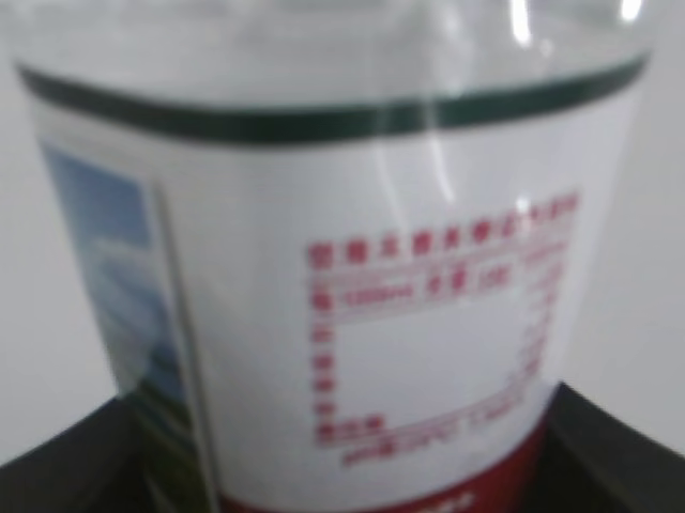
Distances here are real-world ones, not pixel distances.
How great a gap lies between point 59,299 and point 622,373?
366 millimetres

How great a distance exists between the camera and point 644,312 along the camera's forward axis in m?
0.31

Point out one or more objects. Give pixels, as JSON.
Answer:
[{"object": "label", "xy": [428, 322]}]

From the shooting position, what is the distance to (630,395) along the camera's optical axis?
0.31 meters

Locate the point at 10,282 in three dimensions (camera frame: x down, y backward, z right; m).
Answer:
(0.032, -0.370, -0.234)

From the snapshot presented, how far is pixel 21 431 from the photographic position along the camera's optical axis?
350mm

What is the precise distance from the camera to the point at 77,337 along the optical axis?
361 mm

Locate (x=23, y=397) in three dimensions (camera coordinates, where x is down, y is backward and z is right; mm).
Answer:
(108, -355, -216)

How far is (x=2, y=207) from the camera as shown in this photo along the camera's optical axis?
0.38 m

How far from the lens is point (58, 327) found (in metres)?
0.36

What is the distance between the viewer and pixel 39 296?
366 mm

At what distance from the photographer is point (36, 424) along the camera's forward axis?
0.35 m
